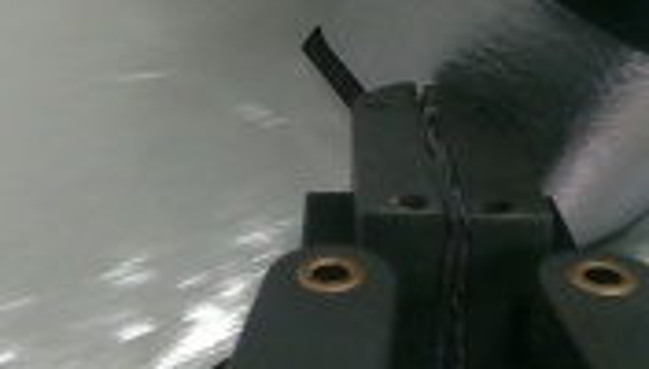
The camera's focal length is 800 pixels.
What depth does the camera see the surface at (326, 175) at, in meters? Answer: 0.184 m.
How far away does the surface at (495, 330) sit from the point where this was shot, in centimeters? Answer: 8.8 cm.
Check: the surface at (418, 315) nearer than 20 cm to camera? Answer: Yep.
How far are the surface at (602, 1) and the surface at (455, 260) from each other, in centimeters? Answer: 3.9 cm.
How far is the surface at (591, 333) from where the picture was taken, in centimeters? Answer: 6.8 cm.
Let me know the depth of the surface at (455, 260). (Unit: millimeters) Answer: 87 mm.
